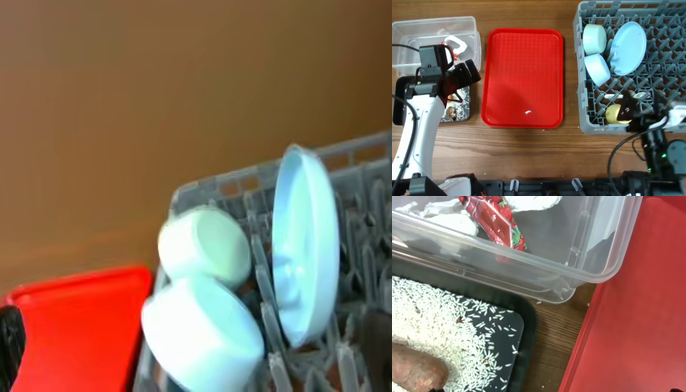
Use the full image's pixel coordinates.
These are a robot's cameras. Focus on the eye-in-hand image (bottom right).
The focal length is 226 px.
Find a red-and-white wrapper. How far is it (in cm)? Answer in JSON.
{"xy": [495, 223], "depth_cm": 21.4}
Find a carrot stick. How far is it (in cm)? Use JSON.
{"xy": [393, 361], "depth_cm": 18.4}
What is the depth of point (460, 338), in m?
0.224
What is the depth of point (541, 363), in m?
0.243
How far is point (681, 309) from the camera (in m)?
0.283
